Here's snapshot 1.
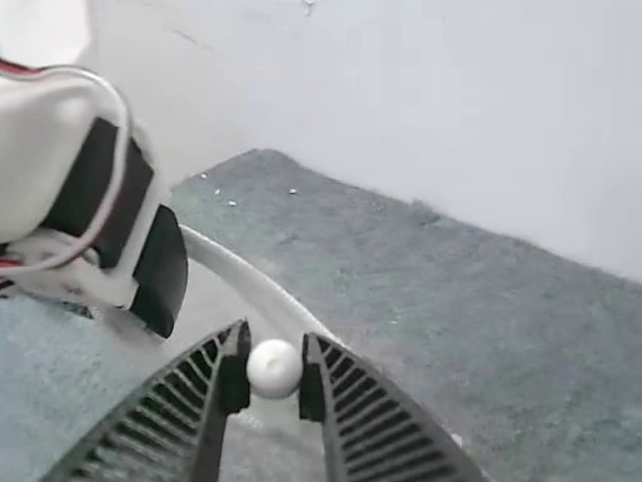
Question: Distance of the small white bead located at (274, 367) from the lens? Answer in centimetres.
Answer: about 11.9 centimetres

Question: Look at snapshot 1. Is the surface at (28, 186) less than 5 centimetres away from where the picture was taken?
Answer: no

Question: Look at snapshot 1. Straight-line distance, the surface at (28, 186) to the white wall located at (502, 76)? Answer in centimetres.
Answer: about 39.3 centimetres

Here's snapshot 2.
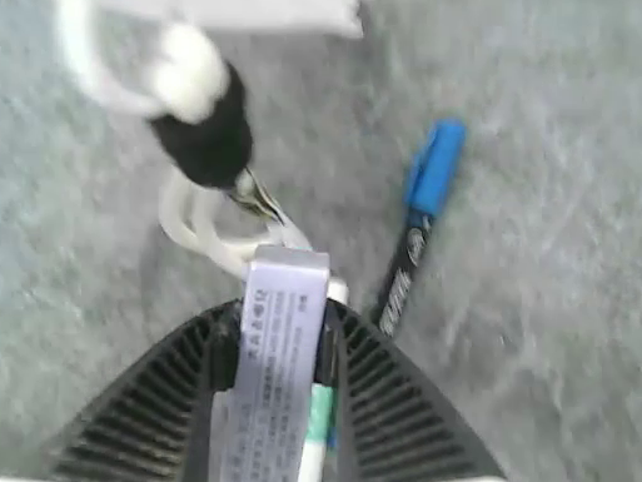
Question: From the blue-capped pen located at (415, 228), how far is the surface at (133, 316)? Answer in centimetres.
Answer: about 12.1 centimetres

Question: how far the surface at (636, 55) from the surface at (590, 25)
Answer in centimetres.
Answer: about 2.4 centimetres

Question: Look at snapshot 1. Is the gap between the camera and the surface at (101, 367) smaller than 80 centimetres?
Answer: yes

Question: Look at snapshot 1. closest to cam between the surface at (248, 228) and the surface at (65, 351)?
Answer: the surface at (65, 351)

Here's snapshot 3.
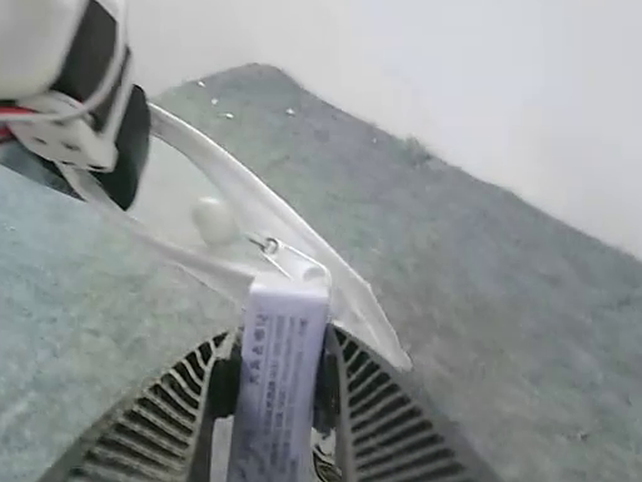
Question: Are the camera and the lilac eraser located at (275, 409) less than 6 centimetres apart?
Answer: no

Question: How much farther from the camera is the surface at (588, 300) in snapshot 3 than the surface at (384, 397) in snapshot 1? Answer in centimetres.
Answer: 29.8 centimetres

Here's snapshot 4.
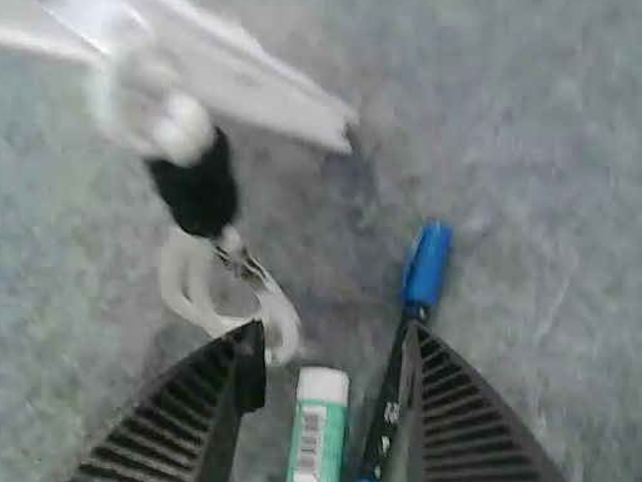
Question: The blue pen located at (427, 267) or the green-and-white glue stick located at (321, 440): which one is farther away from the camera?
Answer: the blue pen

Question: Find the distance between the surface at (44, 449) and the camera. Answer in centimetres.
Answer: about 22.5 centimetres

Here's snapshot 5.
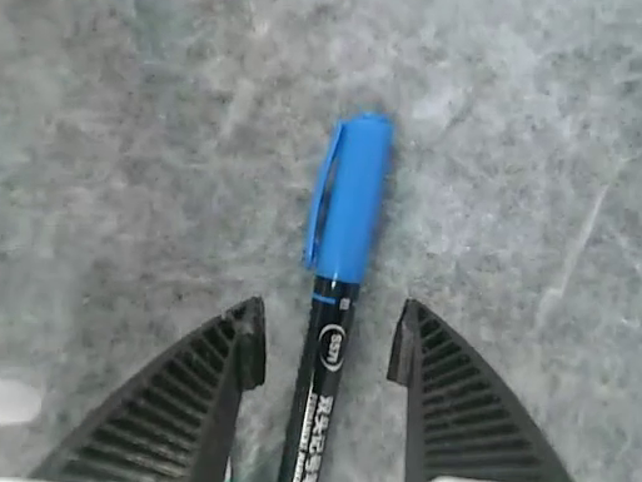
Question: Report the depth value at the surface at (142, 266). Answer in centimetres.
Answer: about 14.4 centimetres

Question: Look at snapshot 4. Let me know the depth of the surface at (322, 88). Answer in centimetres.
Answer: about 30.5 centimetres

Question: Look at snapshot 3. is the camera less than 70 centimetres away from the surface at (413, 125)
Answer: yes

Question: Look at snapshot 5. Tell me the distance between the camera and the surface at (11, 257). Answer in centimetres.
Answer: about 14.4 centimetres

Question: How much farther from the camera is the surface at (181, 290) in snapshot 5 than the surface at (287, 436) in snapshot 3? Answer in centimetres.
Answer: 2.4 centimetres

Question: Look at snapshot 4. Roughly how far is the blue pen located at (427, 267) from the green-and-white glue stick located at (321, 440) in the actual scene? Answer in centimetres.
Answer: about 8.5 centimetres

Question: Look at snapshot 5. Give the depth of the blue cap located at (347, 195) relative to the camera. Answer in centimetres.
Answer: about 13.4 centimetres

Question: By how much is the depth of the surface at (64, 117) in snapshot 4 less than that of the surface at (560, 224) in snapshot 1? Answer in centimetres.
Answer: 15.6 centimetres

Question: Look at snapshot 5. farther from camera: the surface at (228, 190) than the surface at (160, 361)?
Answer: yes

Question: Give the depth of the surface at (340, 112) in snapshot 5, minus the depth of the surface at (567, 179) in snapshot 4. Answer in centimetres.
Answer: -13.3 centimetres

